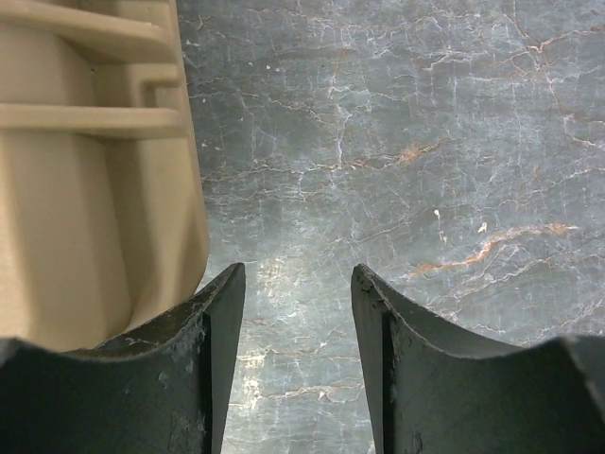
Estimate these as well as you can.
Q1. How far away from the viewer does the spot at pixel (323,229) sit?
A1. 0.307 m.

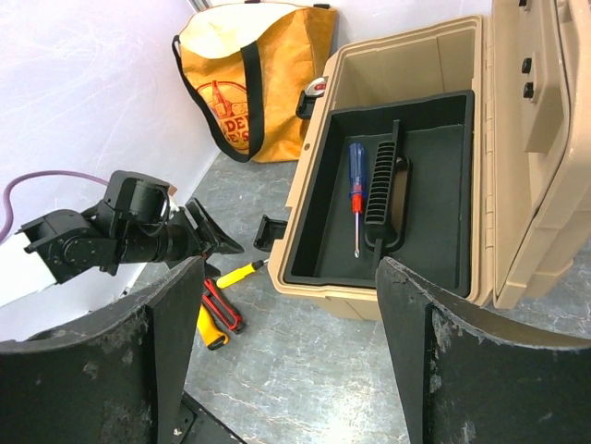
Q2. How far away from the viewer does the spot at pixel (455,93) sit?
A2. 0.468 m.

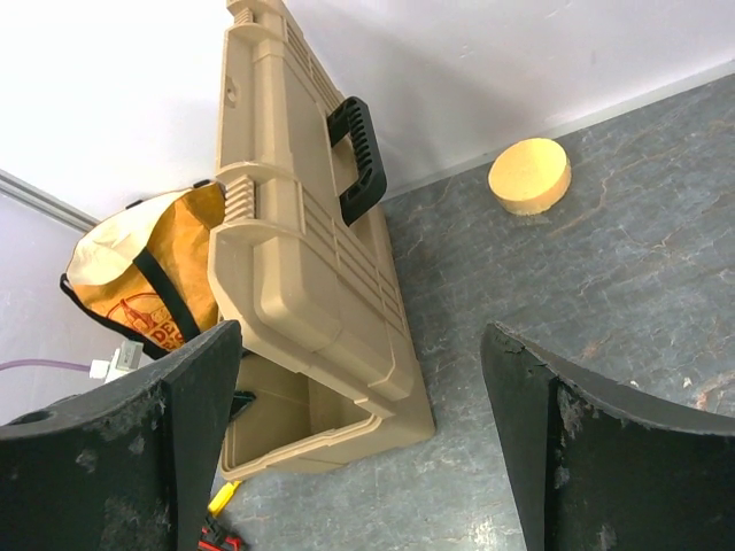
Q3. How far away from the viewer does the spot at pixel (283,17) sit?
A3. 0.464 m.

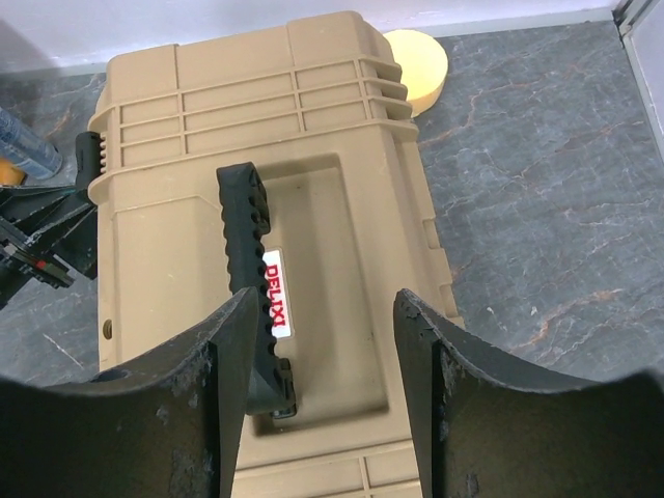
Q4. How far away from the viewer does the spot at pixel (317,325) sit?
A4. 0.254 m.

